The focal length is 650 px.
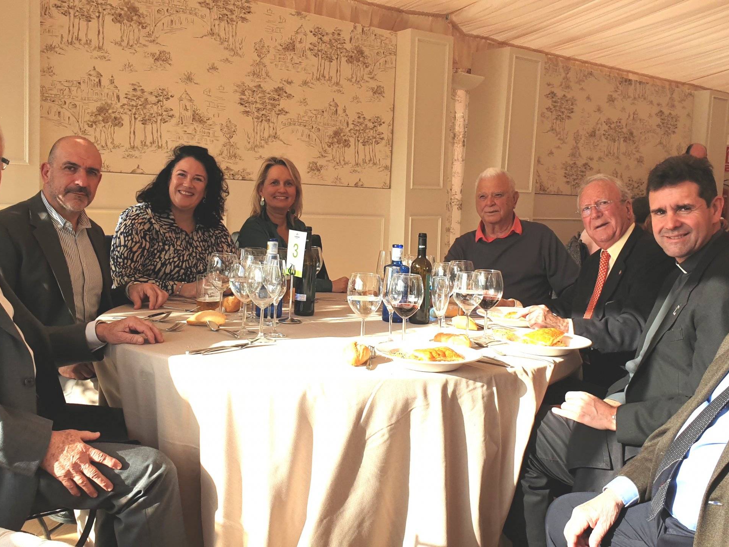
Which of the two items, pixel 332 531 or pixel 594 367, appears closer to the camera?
pixel 332 531

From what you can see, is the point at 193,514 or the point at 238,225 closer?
the point at 193,514

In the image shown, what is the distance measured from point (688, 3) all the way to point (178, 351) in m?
6.05

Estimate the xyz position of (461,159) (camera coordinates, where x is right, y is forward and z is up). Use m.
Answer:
(1.09, 7.32, 1.28)

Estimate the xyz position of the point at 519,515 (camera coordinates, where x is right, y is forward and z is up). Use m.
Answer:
(0.52, 2.19, -0.81)

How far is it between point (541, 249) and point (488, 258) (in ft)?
0.94

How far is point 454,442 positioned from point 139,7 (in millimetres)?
4439

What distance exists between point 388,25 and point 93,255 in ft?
14.9

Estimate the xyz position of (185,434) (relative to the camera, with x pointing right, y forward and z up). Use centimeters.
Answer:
(-46, 169, -41)

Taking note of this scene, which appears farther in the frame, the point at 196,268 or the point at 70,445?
the point at 196,268

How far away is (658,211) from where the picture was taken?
2111mm

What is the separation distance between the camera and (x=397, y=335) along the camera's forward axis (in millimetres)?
2102

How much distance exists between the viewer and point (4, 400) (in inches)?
62.3

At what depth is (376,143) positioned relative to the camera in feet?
20.9

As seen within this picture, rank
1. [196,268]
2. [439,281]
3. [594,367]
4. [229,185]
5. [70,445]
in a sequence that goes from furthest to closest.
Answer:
1. [229,185]
2. [196,268]
3. [594,367]
4. [439,281]
5. [70,445]

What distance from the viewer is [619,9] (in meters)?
6.08

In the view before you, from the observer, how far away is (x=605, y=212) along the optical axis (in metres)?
2.77

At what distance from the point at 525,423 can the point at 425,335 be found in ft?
1.52

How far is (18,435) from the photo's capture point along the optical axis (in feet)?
4.85

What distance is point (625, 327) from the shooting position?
7.41ft

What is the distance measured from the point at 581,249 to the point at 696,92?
600 cm

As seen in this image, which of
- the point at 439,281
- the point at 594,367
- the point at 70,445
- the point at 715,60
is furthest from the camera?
the point at 715,60

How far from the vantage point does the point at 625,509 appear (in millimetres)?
1560
